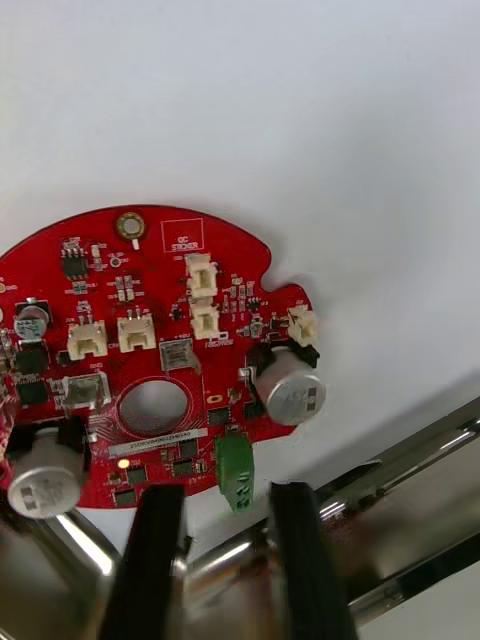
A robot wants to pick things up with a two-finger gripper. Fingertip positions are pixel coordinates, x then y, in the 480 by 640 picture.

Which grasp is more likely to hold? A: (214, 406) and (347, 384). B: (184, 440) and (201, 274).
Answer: A

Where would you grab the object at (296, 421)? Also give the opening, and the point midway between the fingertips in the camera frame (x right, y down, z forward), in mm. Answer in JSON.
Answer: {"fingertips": [[212, 366], [349, 362]], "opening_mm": 38, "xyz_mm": [14, 14, 104]}

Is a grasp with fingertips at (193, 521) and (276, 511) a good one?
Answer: No

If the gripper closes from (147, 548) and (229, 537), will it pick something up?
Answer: No

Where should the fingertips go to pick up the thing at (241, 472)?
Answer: [[180, 470], [285, 459]]

